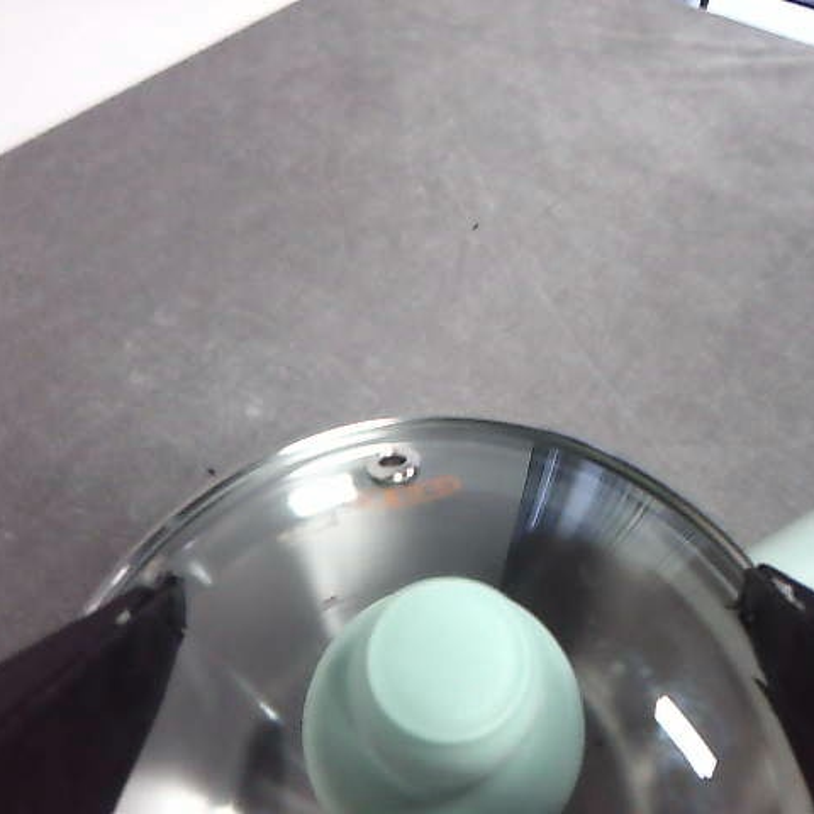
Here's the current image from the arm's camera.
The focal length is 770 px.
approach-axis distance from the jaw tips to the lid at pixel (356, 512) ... 6 cm
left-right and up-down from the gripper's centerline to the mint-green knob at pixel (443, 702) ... left: 0 cm and down: 1 cm
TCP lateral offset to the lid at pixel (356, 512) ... left: 3 cm
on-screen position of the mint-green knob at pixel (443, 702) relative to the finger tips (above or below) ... below
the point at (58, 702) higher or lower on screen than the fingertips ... lower
